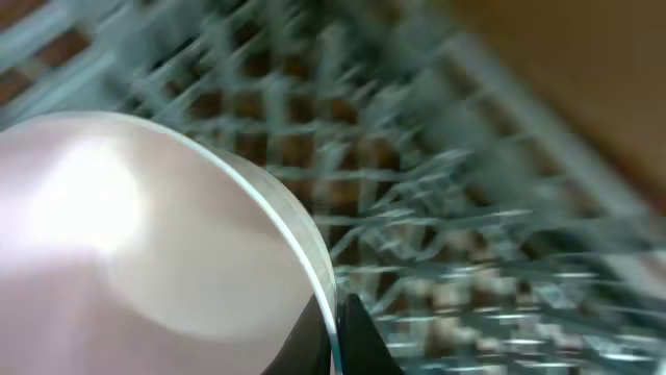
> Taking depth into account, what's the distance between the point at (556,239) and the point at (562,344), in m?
They're about 0.084 metres apart.
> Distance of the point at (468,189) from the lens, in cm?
The camera is 28.0 centimetres from the point at (468,189).
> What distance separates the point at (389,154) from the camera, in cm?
The camera is 27.6 centimetres from the point at (389,154).
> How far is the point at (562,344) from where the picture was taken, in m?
Approximately 0.271 metres.
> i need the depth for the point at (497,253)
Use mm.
Its depth is about 276 millimetres.
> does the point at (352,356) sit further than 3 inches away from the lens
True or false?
False
